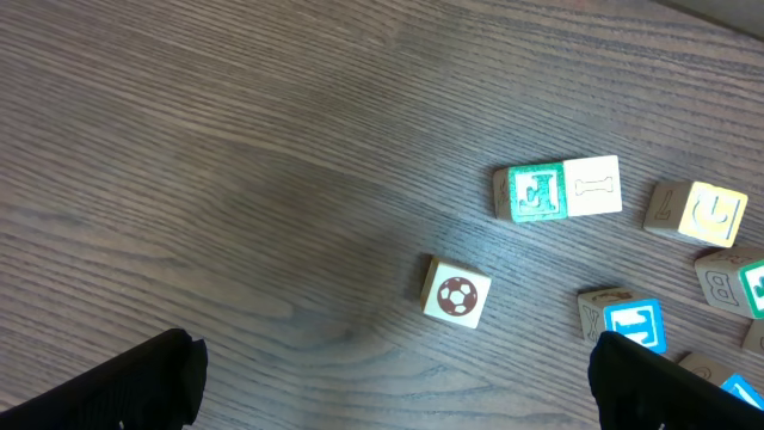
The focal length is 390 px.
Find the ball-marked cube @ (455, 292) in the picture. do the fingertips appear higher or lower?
Lower.

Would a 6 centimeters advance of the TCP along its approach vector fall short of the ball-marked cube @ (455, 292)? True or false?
True.

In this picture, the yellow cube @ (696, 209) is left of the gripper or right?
right

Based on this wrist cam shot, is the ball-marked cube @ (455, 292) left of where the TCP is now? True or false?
False.

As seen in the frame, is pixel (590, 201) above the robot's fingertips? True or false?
True.

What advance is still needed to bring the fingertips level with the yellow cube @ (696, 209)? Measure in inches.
4.7

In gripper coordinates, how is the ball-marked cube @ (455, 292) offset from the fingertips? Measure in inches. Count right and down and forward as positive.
[1.6, 2.3, 4.0]

